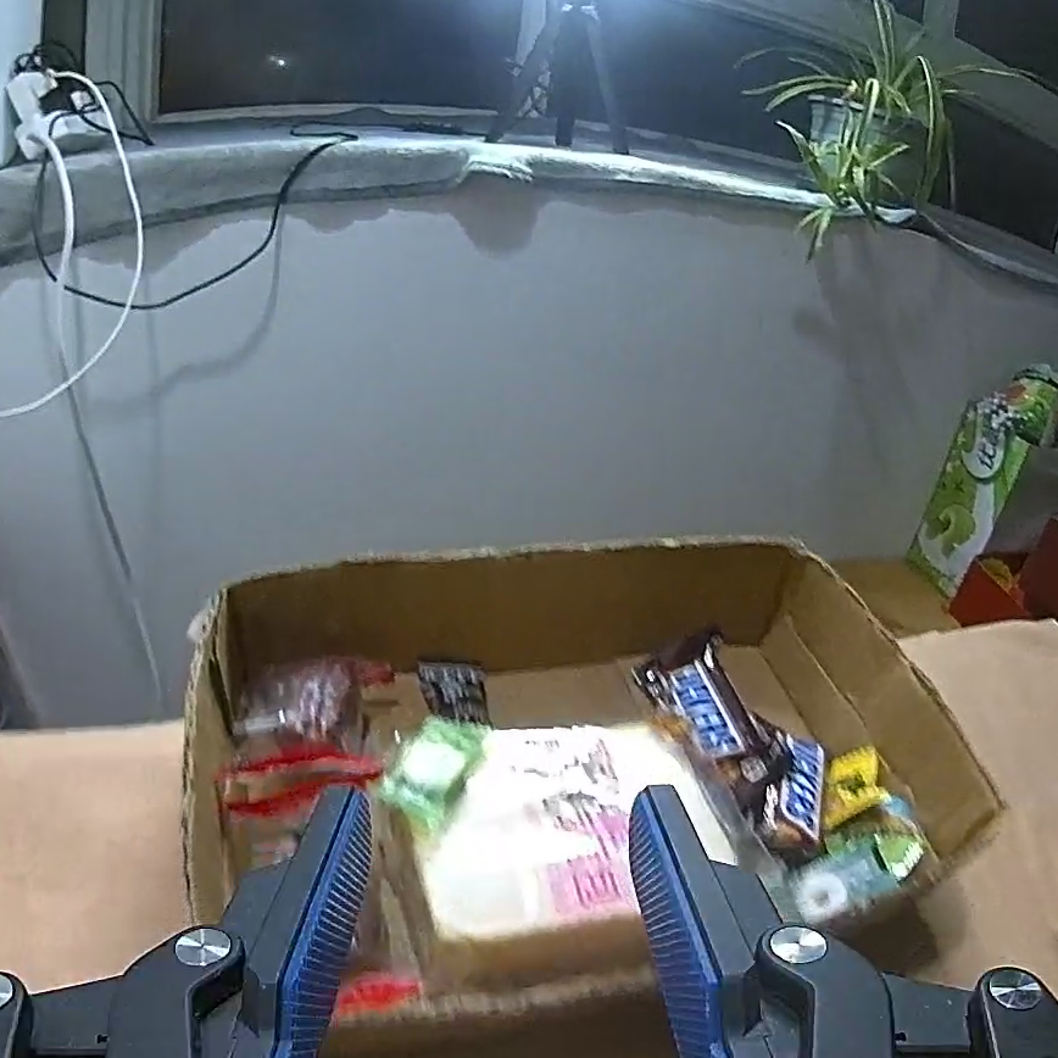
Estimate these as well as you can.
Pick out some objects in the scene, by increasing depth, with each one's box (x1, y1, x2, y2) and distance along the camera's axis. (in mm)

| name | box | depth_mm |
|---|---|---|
| red plastic snack bag | [334, 970, 423, 1019] | 188 |
| white bread package | [396, 724, 735, 989] | 208 |
| red plastic snack bag | [217, 745, 385, 865] | 228 |
| green candy wrapper | [375, 717, 488, 834] | 231 |
| red plastic snack bag | [234, 658, 390, 758] | 245 |
| Snickers bar | [758, 731, 826, 859] | 248 |
| yellow snack packet | [822, 746, 890, 834] | 266 |
| cardboard box | [184, 540, 999, 1048] | 321 |
| white power strip | [6, 69, 111, 160] | 515 |

